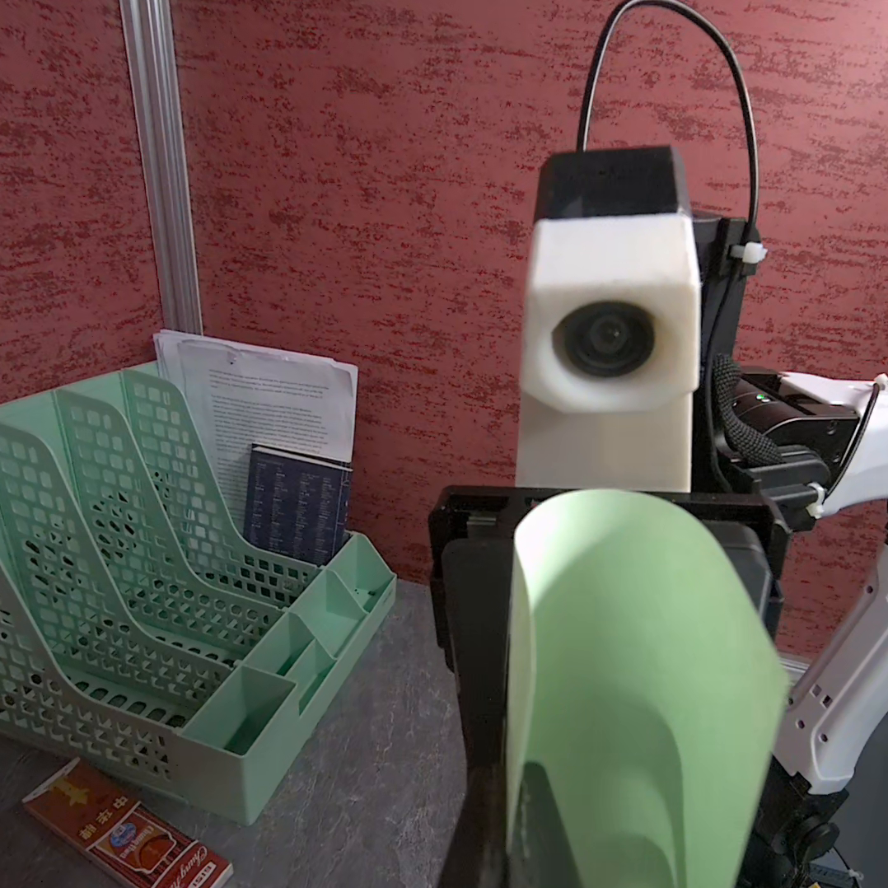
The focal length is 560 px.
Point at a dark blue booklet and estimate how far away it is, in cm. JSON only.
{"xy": [296, 494], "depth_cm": 71.1}
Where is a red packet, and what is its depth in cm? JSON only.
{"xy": [88, 810], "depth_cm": 48.3}
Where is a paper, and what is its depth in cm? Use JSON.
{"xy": [275, 398], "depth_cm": 70.0}
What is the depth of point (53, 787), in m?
0.495
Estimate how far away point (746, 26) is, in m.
0.535
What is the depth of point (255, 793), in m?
0.502
